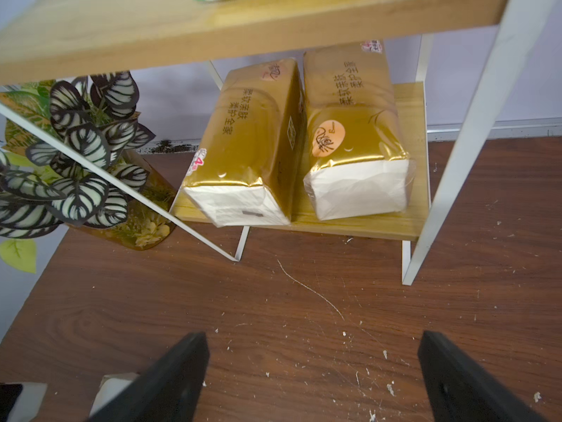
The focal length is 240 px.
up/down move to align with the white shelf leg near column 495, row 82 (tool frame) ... Up: 89 millimetres
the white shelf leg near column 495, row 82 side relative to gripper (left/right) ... Right
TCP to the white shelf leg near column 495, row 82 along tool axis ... 40 millimetres
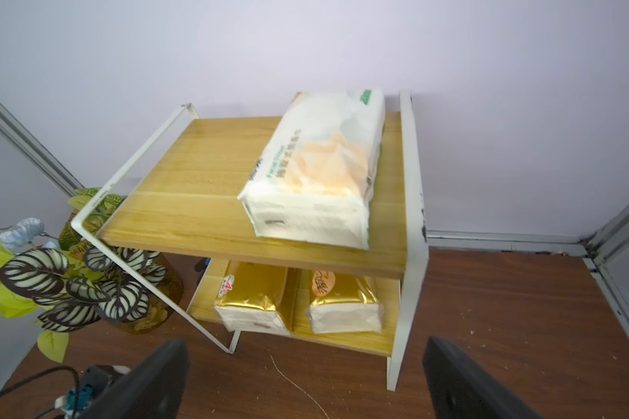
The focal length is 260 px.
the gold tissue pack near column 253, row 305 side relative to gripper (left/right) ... Left
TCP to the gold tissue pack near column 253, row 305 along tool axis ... 145 millimetres
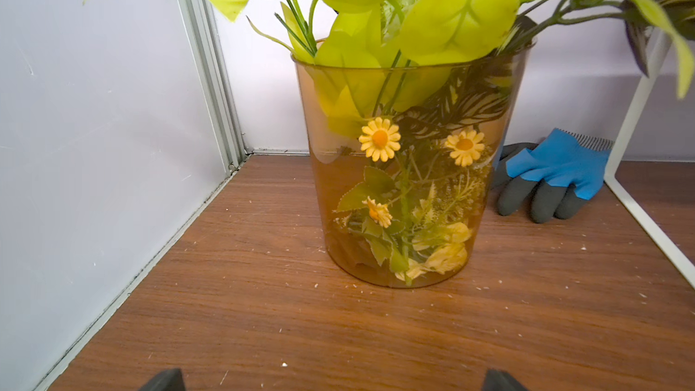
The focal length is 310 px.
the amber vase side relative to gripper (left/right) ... Right
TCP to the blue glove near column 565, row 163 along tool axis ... 256 millimetres
